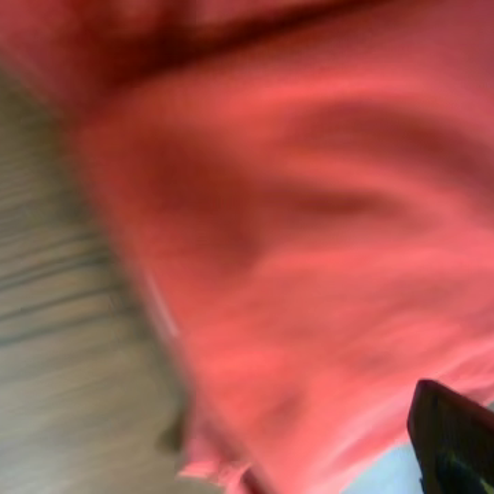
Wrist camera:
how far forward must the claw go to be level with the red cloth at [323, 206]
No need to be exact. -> about 0.04 m
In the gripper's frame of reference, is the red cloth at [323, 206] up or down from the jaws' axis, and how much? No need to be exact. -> 0.03 m up
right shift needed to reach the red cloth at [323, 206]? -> yes
